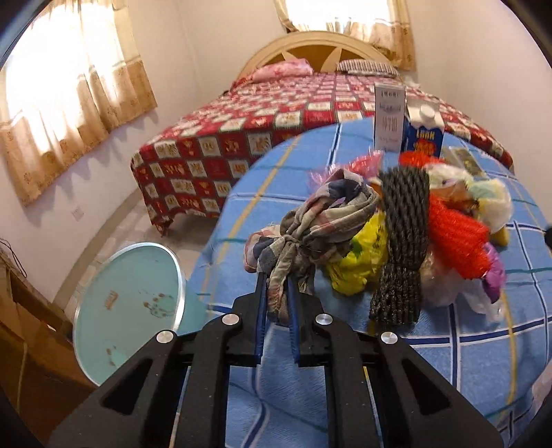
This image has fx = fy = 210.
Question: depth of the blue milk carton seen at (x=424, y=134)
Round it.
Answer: 28cm

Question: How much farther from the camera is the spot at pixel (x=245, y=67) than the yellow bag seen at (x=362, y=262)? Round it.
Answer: 183cm

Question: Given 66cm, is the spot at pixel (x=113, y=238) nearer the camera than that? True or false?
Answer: false

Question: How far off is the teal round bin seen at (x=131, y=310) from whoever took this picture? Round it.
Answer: 30cm

